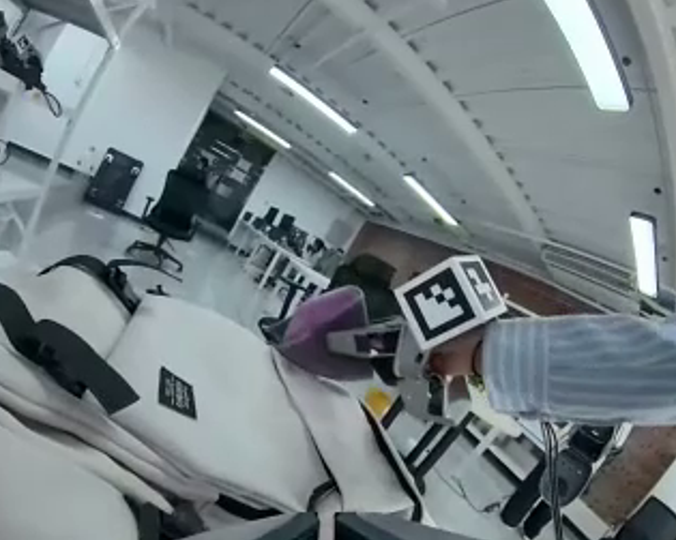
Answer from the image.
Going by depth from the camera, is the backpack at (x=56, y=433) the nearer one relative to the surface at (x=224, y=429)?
Yes.
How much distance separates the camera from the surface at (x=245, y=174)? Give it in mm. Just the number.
5261
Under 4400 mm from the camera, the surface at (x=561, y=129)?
Yes.
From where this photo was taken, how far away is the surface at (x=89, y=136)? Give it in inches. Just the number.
162.5
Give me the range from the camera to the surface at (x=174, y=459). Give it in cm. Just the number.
14.8
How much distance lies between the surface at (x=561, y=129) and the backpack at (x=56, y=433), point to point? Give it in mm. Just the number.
3298
